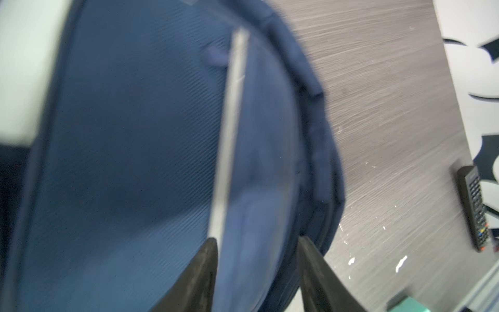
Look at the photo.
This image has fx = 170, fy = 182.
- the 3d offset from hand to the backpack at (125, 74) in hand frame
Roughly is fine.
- The fingertips need to go 0.08 m left, 0.08 m up and 0.05 m forward.
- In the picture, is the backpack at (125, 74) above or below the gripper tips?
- In the picture, the backpack at (125, 74) is above the gripper tips.
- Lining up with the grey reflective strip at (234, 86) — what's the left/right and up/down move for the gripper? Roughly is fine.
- Adjust 0.01 m left and 0.07 m up.
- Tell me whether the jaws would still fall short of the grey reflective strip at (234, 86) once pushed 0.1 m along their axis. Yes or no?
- no
